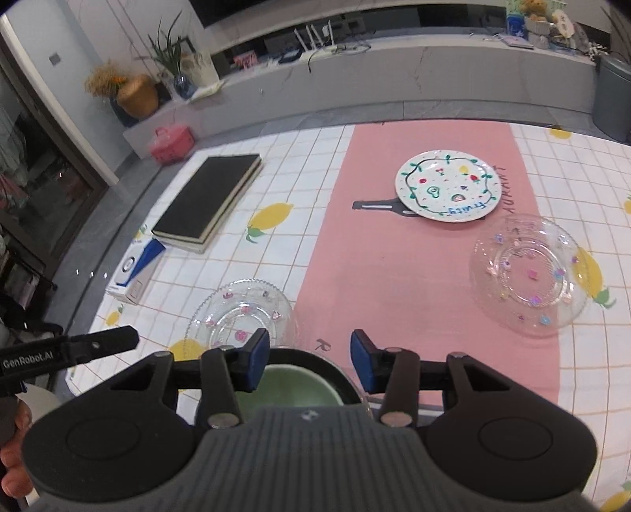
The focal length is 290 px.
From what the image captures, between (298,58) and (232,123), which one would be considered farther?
(232,123)

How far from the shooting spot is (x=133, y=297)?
41.6 cm

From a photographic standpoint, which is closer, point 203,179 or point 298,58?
point 203,179

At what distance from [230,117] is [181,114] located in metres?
0.362

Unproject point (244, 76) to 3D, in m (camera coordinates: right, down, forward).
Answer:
(-0.366, -1.052, 1.369)

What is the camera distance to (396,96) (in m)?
1.238

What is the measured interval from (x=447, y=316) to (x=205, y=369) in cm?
25.1

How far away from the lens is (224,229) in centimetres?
45.2

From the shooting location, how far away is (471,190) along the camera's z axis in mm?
334

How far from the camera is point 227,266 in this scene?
1.318 feet

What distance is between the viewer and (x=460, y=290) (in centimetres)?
27.8

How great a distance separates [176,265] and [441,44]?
4.510ft

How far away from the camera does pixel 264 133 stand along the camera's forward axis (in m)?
1.467

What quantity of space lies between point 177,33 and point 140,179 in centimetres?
105.0

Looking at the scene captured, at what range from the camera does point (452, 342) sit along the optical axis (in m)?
0.252

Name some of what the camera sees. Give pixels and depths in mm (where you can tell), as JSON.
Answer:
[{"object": "white painted plate", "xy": [448, 191], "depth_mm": 345}, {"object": "green bowl", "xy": [294, 388], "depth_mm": 190}, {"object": "black bowl", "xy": [339, 376], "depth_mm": 179}, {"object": "grey bin", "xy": [611, 99]}]

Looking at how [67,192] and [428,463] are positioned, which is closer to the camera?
[428,463]

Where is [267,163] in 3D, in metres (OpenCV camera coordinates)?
(-0.081, -0.191, 0.524)
